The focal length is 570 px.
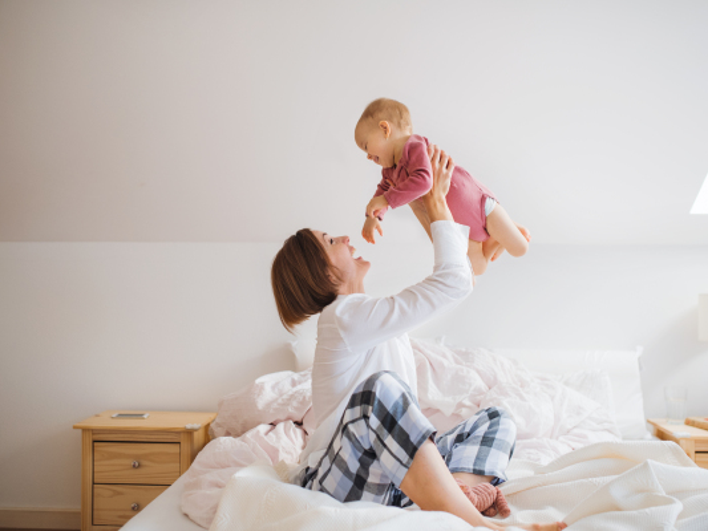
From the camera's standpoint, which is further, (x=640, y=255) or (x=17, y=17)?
(x=640, y=255)

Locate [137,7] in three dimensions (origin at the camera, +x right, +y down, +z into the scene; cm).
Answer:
(-83, -99, 220)

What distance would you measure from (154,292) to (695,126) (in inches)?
105

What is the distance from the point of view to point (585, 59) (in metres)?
2.24

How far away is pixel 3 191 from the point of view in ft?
9.21

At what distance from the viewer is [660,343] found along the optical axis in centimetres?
285

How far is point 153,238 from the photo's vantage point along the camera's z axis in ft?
9.67

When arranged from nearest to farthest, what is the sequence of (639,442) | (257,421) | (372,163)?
1. (639,442)
2. (257,421)
3. (372,163)

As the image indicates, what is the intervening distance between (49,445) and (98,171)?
1414mm

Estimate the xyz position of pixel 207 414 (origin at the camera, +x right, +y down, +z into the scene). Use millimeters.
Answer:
(-697, 713, 2730)

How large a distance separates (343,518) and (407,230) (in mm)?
1969

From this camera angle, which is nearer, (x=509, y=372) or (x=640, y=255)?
(x=509, y=372)

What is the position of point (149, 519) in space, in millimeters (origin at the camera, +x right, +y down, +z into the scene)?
(-525, 653, 1470)

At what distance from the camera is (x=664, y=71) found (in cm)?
227

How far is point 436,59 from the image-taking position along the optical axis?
7.43 ft

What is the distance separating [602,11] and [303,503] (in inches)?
79.2

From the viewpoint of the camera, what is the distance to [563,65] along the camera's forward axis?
2.26 meters

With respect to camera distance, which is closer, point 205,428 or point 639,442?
point 639,442

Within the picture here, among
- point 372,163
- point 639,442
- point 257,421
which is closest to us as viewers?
point 639,442

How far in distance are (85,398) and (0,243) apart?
93 centimetres

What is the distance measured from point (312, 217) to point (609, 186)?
1423 mm

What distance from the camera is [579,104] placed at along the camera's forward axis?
7.82 ft

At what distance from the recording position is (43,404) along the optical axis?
293cm
